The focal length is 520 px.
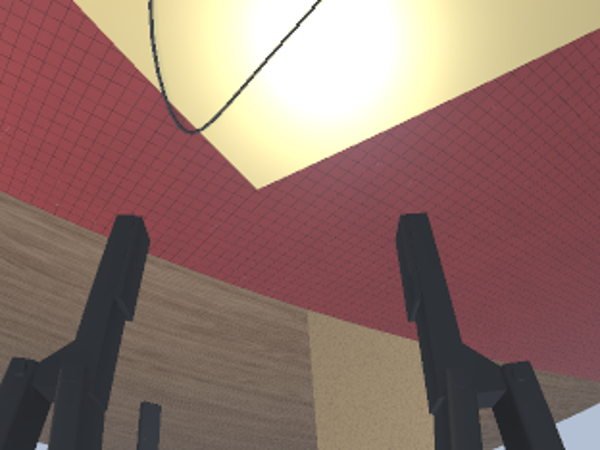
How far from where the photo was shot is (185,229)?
0.542m

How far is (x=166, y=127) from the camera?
430 millimetres

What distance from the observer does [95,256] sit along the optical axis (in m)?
1.637

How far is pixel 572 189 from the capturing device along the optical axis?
0.531m

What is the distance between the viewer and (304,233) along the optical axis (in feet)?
1.825

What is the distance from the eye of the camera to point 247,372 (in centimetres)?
242.3

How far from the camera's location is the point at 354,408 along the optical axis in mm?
1530

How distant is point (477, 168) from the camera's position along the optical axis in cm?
49.2
